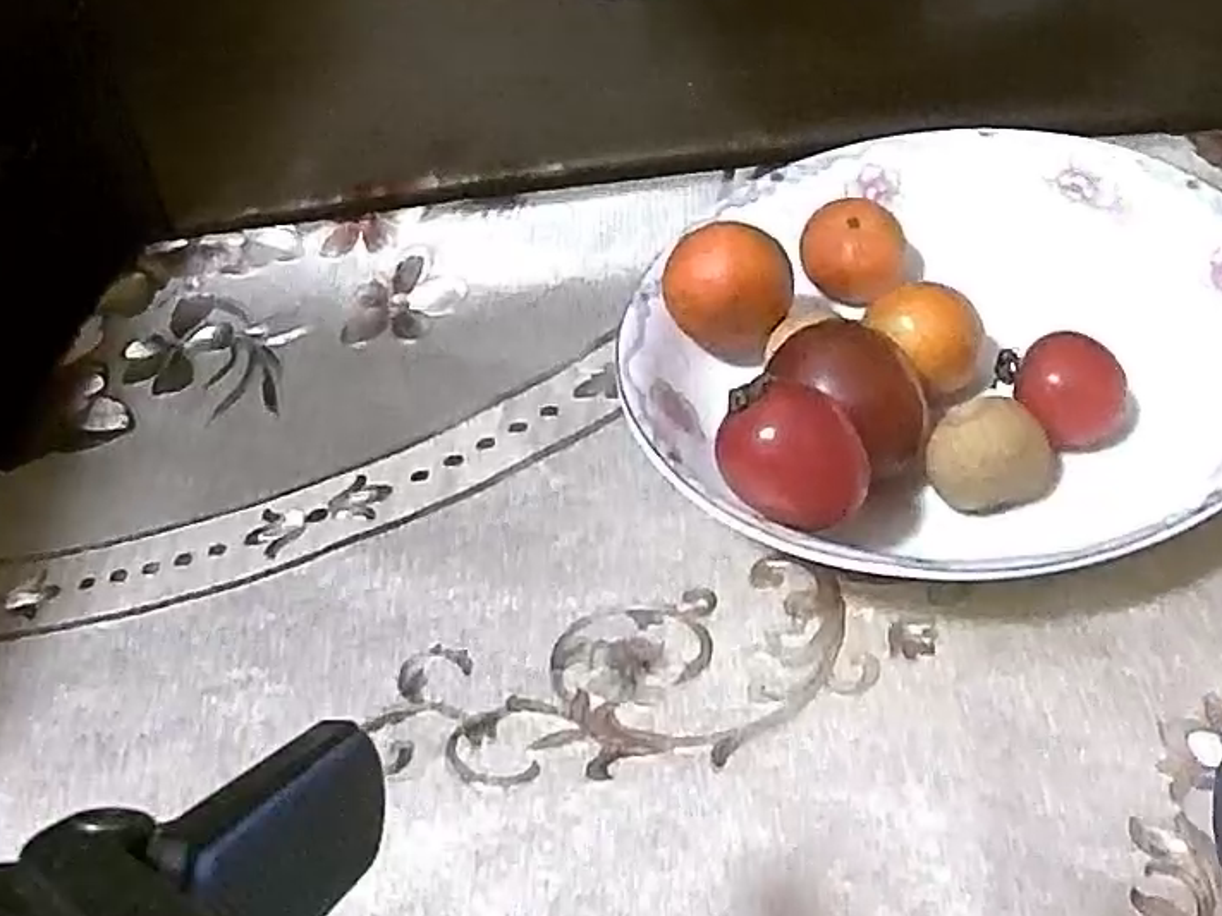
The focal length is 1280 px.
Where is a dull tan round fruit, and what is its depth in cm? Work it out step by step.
Location: (989, 452)
Edge pixels: (925, 474), (1045, 438)
Size in the image = √((1045 - 925)² + (474 - 438)²) = 125 px
Actual size ≈ 2.9 cm
Distance from the camera = focal length · actual size / size in the image = 1280 · 2.9 / 125 = 29.7 cm
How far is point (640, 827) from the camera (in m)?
0.26
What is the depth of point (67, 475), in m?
0.35
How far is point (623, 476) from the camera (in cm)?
33.7
